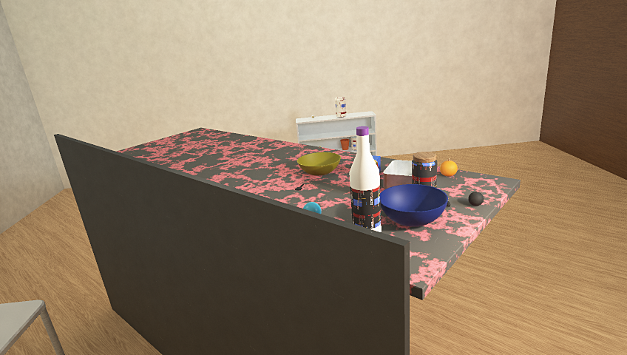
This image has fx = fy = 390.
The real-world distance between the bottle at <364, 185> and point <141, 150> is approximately 1.57 m.
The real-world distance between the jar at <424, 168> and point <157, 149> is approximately 1.50 m.
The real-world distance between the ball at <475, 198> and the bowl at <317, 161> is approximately 0.67 m.
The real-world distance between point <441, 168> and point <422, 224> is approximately 0.41 m.
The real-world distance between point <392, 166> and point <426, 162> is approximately 0.26 m.
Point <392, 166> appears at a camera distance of 1.43 m.
